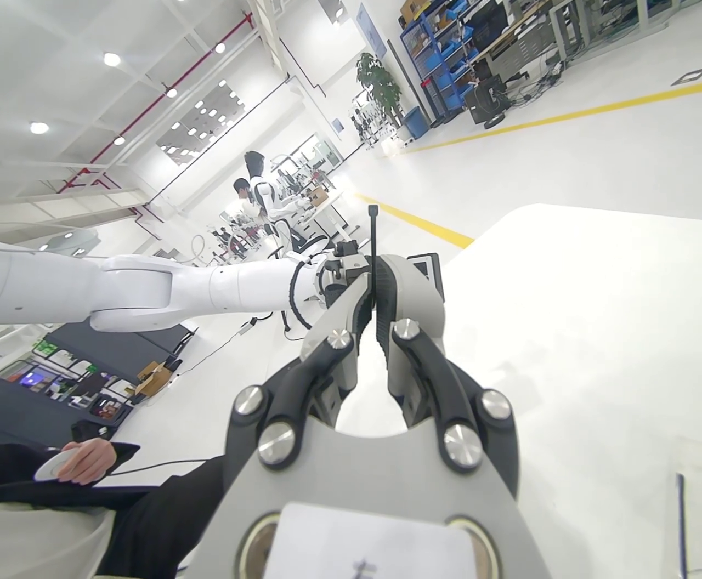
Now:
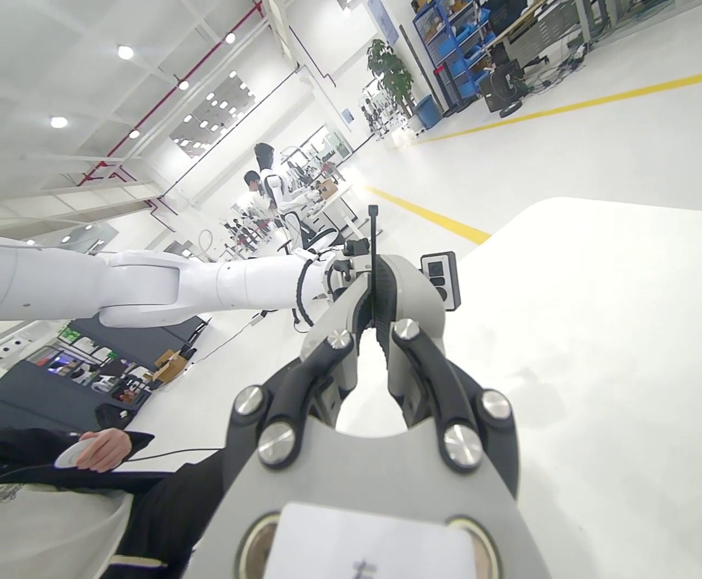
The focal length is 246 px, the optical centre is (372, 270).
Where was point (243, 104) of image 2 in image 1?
[232, 113]
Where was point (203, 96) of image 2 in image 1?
[192, 104]
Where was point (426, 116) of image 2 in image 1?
[415, 127]
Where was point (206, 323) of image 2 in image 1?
[192, 333]
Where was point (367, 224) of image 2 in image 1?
[359, 230]
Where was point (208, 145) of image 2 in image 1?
[196, 152]
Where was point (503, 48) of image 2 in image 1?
[486, 64]
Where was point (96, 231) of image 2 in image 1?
[76, 239]
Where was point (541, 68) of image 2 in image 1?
[521, 83]
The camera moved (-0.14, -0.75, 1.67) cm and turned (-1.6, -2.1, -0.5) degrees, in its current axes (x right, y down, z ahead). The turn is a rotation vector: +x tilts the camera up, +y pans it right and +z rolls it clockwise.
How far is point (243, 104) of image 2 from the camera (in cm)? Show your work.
Same point in image 1: (232, 113)
Lens distortion: small
Corrected for the turn = (232, 113) rotated by (1.6, 2.1, 0.5) degrees = (243, 105)
Parallax in y = 105 − 104 = 1 px, too small to triangulate
Estimated depth ≈ 536.8 cm
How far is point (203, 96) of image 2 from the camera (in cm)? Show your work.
Same point in image 1: (192, 104)
Lens distortion: small
Corrected for the turn = (192, 104) rotated by (1.6, 2.1, 0.5) degrees = (204, 97)
Parallax in x = 204 − 203 = 1 px, too small to triangulate
Estimated depth ≈ 513.0 cm
